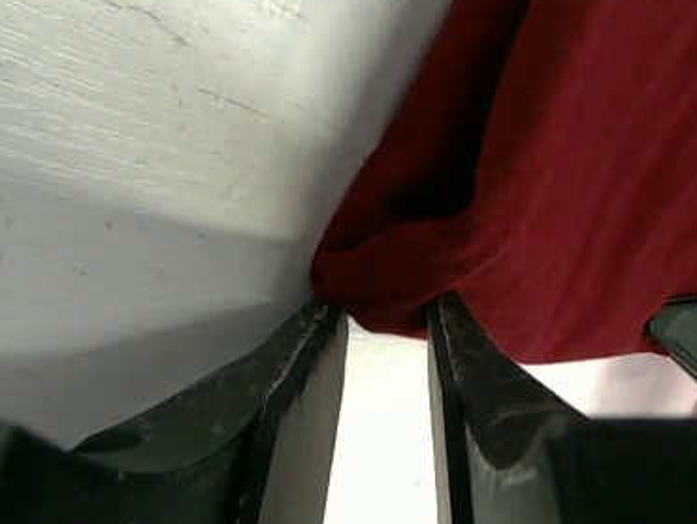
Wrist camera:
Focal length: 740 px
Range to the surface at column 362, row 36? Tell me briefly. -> Somewhere near 124 millimetres.
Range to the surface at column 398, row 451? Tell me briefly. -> Somewhere near 207 millimetres.
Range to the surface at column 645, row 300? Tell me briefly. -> Somewhere near 267 millimetres.
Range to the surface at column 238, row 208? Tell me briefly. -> Somewhere near 123 millimetres.
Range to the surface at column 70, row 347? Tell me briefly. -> Somewhere near 114 millimetres.
